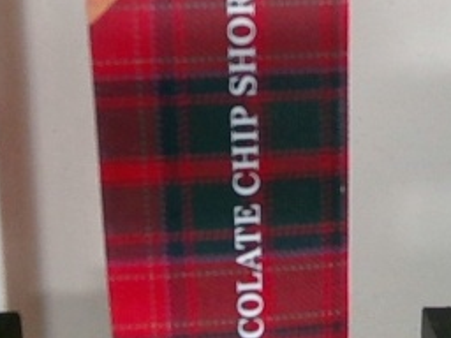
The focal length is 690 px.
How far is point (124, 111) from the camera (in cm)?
11.6
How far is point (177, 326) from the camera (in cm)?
12.5
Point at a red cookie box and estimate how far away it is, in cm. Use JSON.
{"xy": [222, 138], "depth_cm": 11.8}
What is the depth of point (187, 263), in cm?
12.2
